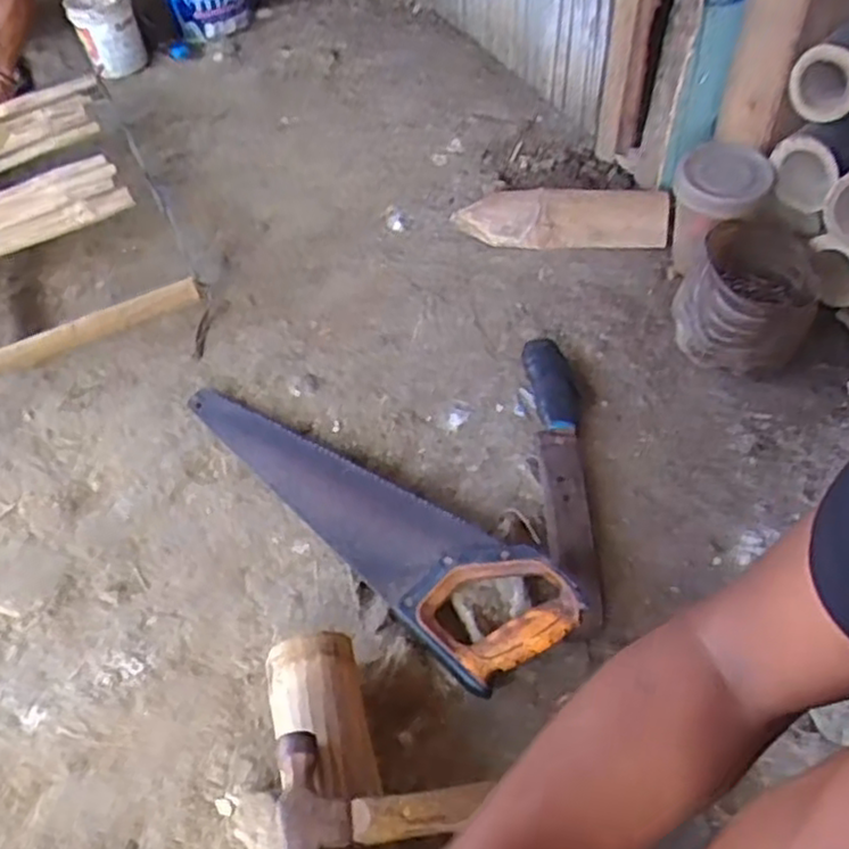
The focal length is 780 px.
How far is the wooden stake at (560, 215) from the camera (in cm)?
107.2
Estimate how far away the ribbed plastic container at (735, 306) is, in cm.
91.9
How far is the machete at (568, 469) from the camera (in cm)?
84.0
